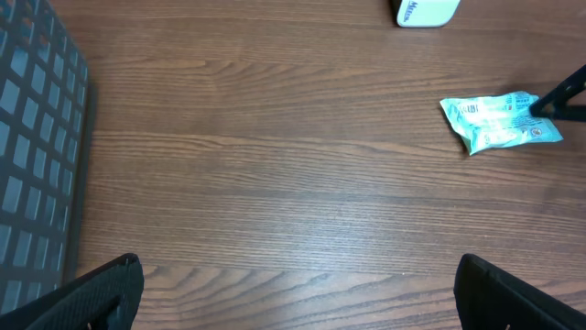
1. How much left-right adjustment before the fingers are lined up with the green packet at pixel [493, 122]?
Right by 267mm.
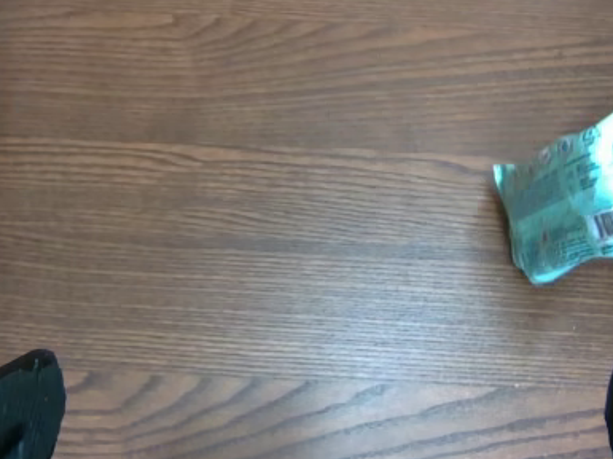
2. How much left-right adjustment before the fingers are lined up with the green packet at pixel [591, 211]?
Right by 142mm.
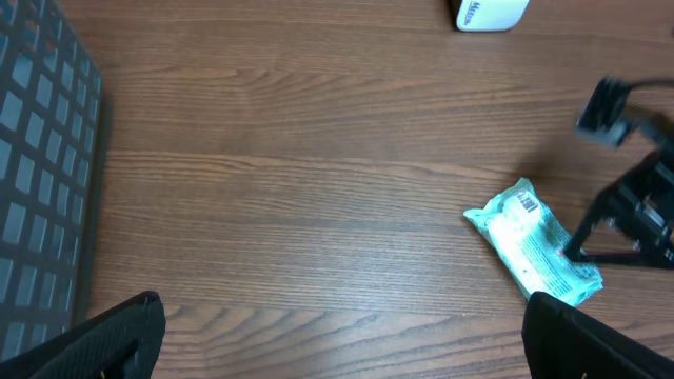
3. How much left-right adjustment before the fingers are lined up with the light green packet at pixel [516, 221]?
Right by 175mm.
